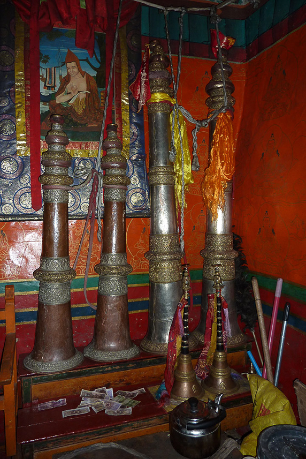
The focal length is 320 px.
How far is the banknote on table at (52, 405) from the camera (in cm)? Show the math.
Opposite edges: (37, 407), (66, 401)
Physical span ≈ 20.5 cm
Span in pixels = sqrt((66 - 37)^2 + (407 - 401)^2) = 30 px
Depth = focal length * physical span / span in pixels = 320 * 20.5 / 30 = 218.7 cm
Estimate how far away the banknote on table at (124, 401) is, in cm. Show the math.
Opposite edges: (113, 398), (137, 404)
Physical span ≈ 17.8 cm
Span in pixels = sqrt((137 - 113)^2 + (404 - 398)^2) = 25 px
Depth = focal length * physical span / span in pixels = 320 * 17.8 / 25 = 227.8 cm
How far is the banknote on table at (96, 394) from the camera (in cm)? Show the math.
Opposite edges: (80, 394), (108, 396)
Physical span ≈ 20.7 cm
Span in pixels = sqrt((108 - 80)^2 + (396 - 394)^2) = 28 px
Depth = focal length * physical span / span in pixels = 320 * 20.7 / 28 = 236.6 cm
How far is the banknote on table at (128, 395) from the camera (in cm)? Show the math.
Opposite edges: (115, 393), (137, 394)
Physical span ≈ 17.0 cm
Span in pixels = sqrt((137 - 115)^2 + (394 - 393)^2) = 22 px
Depth = focal length * physical span / span in pixels = 320 * 17.0 / 22 = 247.3 cm
